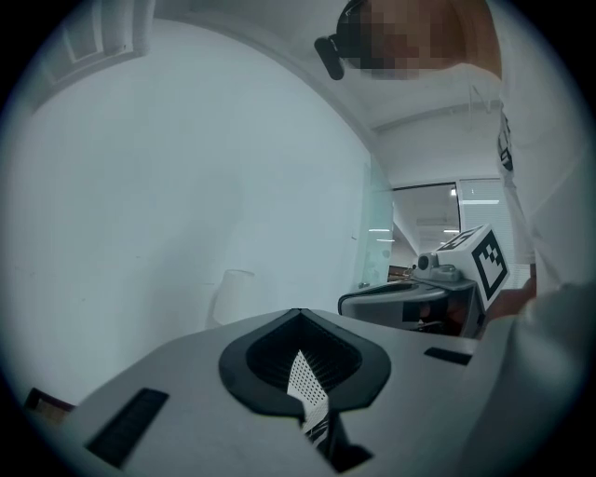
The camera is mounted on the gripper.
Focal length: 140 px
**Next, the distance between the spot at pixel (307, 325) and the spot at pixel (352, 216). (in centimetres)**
120.9

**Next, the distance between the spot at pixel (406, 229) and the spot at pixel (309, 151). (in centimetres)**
330.3

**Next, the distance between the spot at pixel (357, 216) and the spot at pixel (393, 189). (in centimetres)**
111.0

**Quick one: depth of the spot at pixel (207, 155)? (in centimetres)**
47.9

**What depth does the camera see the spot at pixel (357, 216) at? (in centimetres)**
122.9

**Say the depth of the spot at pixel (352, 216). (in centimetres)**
117.7

